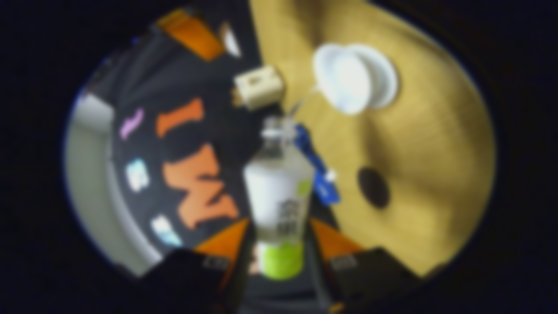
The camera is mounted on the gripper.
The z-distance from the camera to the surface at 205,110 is 56.5 centimeters.
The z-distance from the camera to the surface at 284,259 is 10.4 centimeters.
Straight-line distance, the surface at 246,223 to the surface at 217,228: 50.1 centimeters.
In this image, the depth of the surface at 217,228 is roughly 48.2 centimeters.
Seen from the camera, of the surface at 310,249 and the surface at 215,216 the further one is the surface at 215,216.
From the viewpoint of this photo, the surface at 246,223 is 11.9 centimeters away.
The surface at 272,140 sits 10.9 centimeters from the camera.
